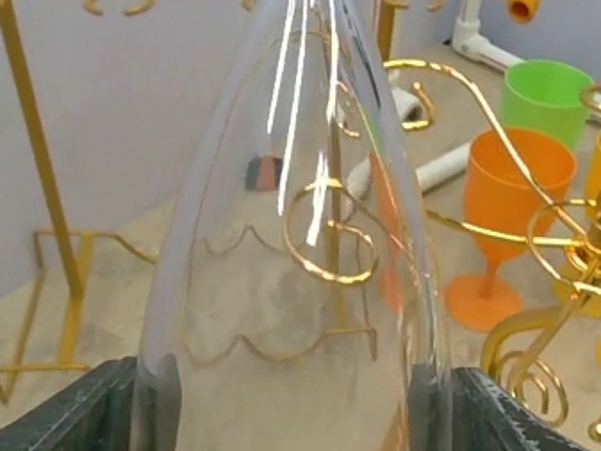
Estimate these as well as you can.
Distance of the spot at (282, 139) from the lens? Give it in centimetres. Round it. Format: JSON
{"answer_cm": 11}
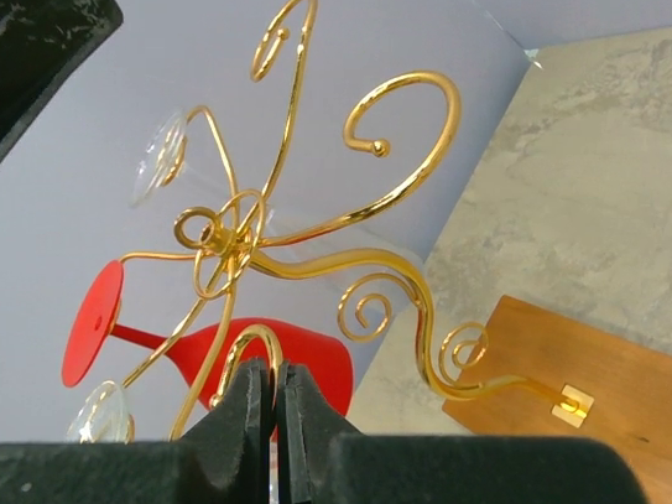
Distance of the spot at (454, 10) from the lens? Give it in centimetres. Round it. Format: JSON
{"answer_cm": 60}
